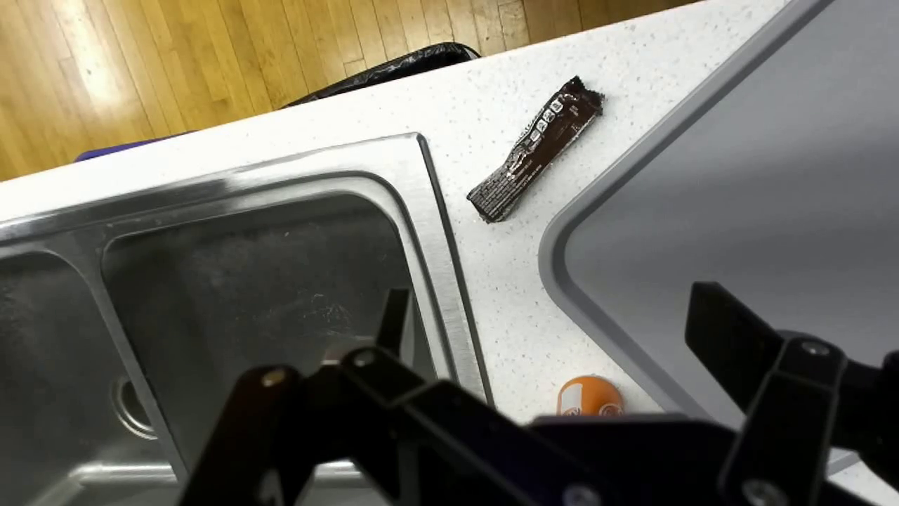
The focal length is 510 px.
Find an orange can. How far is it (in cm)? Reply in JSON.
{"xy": [588, 394], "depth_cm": 42.5}
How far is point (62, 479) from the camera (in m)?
0.781
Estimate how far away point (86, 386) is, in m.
0.733
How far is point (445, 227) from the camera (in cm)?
44.1
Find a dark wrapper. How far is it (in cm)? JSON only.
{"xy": [572, 107], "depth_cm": 36.5}
